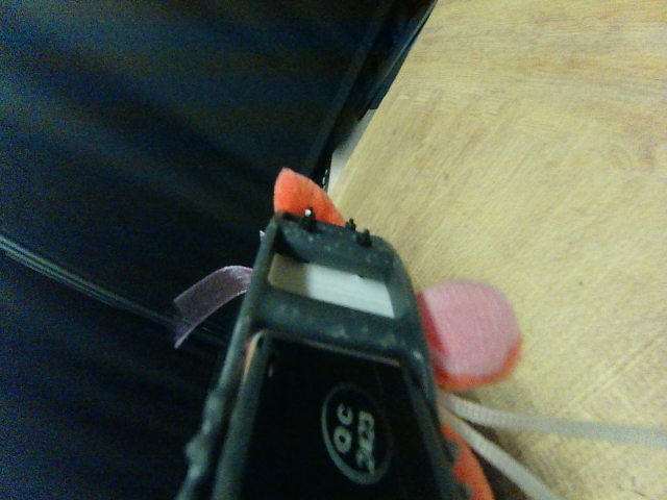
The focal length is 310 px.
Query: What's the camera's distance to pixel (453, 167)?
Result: Approximately 28.3 cm.
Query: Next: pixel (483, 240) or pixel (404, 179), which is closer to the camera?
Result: Pixel (483, 240).
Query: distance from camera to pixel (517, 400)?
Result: Approximately 16.7 cm.
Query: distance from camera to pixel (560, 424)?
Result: Approximately 14.6 cm.
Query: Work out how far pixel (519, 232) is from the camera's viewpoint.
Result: Approximately 20.3 cm.
